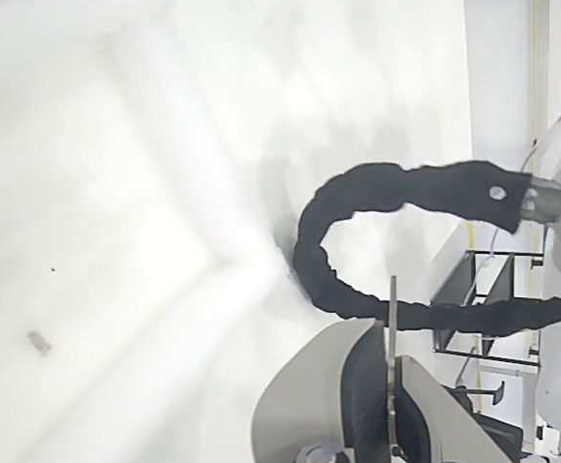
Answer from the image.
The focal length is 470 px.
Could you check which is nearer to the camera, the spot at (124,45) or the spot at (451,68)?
The spot at (124,45).
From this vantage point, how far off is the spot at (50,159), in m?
0.230 m.
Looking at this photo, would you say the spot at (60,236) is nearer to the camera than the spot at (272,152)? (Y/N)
Y.
